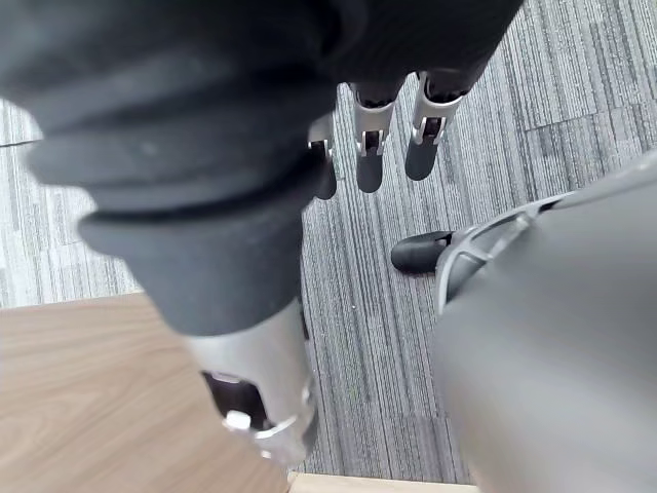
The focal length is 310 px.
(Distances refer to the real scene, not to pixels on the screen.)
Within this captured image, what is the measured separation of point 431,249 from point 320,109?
483mm

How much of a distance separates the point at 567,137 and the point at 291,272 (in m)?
0.621

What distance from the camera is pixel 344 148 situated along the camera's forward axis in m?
0.609

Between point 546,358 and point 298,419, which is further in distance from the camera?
point 546,358

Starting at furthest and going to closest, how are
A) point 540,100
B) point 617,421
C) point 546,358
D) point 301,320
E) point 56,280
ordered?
1. point 56,280
2. point 540,100
3. point 546,358
4. point 617,421
5. point 301,320

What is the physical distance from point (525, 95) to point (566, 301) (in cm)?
55.4

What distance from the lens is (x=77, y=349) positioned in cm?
35.5

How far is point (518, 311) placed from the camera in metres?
0.123

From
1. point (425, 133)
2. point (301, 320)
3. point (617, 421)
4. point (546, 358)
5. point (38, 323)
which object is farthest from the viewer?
point (38, 323)

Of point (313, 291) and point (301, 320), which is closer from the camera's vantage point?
point (301, 320)

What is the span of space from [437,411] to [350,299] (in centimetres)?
25.2

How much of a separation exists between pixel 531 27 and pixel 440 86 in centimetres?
59.4

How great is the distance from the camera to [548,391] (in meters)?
0.098

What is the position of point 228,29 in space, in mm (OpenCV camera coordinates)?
(-13, -32, 43)

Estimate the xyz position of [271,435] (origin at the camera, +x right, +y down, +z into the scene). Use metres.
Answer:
(-0.010, 0.037, 0.065)

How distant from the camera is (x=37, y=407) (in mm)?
305

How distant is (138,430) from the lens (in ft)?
1.267

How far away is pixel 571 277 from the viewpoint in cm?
11.5

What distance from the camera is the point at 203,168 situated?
49mm

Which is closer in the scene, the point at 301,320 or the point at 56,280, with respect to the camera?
the point at 301,320

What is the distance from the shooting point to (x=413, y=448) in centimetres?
57.2

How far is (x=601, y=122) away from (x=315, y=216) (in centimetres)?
48.8

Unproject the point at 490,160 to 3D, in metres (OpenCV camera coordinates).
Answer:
(0.291, -0.167, 0.528)
